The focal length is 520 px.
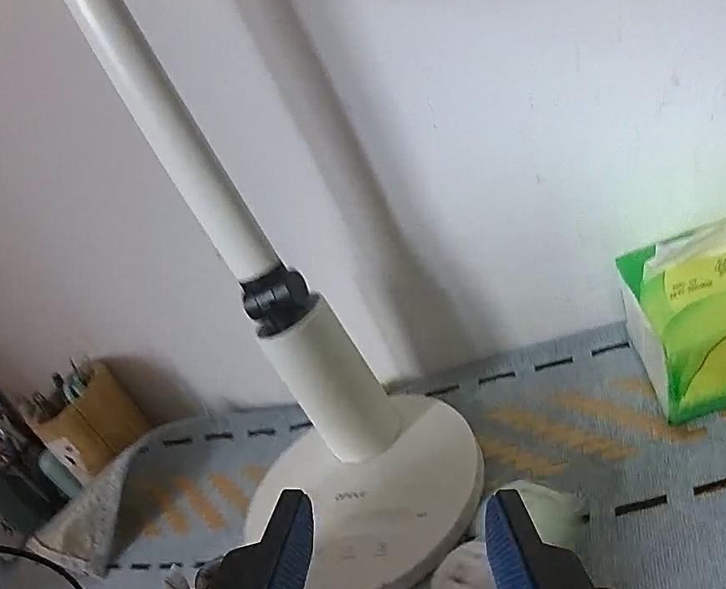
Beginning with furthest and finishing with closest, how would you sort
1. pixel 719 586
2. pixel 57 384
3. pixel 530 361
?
pixel 57 384
pixel 530 361
pixel 719 586

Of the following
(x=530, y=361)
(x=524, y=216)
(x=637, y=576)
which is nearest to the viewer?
(x=637, y=576)

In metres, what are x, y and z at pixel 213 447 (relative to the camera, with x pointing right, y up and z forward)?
(-0.128, -0.127, 0.413)

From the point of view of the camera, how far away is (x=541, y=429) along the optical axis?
279mm

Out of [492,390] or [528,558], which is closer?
[528,558]

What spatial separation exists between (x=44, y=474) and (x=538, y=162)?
522 millimetres

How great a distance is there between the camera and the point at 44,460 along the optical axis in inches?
16.90

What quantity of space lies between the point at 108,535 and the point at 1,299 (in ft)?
0.867

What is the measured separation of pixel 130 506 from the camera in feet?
1.302

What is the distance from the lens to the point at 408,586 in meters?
0.221

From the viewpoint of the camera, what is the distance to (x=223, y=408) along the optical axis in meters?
0.439

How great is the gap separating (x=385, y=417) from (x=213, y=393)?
0.628 feet

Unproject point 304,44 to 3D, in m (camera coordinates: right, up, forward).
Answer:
(-0.036, 0.149, 0.279)

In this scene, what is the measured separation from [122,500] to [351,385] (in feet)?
0.859

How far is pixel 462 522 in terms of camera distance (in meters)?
0.235

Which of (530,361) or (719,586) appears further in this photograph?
(530,361)

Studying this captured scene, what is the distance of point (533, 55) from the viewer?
0.840 feet

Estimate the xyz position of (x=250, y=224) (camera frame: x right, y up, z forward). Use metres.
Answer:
(-0.058, 0.037, 0.263)

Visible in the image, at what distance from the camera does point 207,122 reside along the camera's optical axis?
0.314m

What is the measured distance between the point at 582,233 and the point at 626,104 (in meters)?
0.087

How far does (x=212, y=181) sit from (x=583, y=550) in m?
0.252

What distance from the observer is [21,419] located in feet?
1.494

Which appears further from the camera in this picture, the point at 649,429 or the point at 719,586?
the point at 649,429
